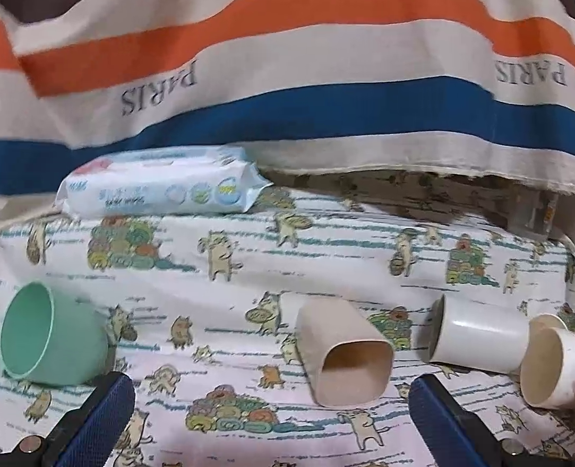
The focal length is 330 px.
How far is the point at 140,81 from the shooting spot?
0.35m

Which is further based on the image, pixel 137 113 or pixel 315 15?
pixel 137 113

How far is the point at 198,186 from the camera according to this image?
0.984 ft

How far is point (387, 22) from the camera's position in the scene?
12.66 inches

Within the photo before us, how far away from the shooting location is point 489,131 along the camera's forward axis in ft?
1.09

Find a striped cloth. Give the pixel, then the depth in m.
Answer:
(250,59), 0.346 m

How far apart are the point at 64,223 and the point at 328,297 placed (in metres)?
0.29

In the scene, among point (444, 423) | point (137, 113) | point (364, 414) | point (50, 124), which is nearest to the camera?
point (444, 423)

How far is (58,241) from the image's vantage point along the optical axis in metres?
0.28

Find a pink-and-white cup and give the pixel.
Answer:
(566, 369)

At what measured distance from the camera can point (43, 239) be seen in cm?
27.1

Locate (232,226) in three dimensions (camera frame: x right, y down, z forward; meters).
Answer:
(-0.053, -0.007, 0.313)

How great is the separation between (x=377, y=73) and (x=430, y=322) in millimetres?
310

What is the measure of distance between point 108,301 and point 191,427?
159 millimetres

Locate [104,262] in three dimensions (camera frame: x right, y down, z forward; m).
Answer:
(-0.181, 0.025, 0.287)

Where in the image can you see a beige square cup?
(345, 351)

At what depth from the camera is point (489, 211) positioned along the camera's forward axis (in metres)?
0.52

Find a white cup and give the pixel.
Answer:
(478,337)

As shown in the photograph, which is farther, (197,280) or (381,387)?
(197,280)

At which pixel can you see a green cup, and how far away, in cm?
[56,335], 20.7 cm

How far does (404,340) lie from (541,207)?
29.2 centimetres

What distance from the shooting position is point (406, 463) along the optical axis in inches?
7.32
